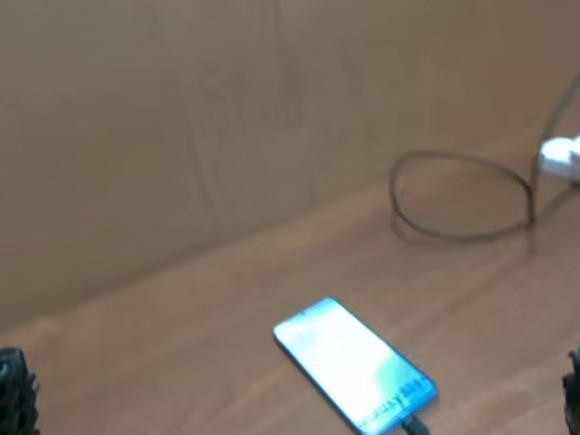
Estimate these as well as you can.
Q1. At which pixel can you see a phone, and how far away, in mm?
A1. (356, 367), 465 mm

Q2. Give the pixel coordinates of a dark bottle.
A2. Not visible.

